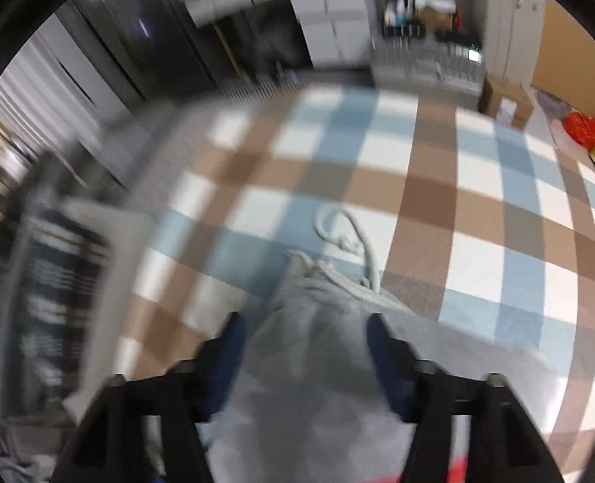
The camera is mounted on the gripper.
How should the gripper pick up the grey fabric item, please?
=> Pinch a fold of the fabric gently between the fingers and lift slowly so that it doesn't snag.
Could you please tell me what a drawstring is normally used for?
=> Tightening or closing a fabric opening.
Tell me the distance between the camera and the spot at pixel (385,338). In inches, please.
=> 3.5 inches.
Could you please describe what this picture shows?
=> A gripper with black fingers is over a grey fabric item with a pale cord, lying on a brown, blue and white checked cloth, with a blurry, cluttered room behind.
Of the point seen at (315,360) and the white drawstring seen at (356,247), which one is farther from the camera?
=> The white drawstring.
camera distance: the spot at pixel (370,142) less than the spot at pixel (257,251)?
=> No.
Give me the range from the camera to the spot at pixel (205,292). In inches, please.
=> 10.2 inches.
